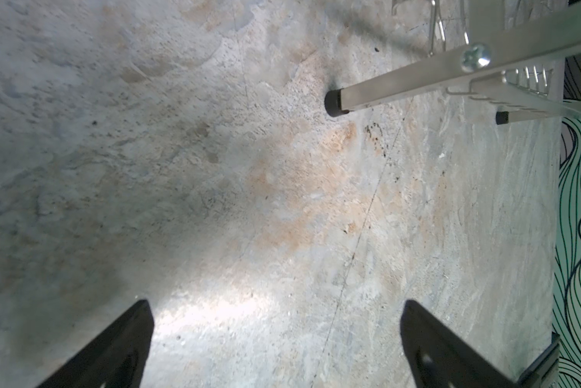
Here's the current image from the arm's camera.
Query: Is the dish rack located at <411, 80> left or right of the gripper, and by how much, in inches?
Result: For the dish rack located at <411, 80>: 2.5 inches to the right.
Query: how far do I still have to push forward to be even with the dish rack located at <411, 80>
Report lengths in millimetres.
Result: Close to 61 millimetres.
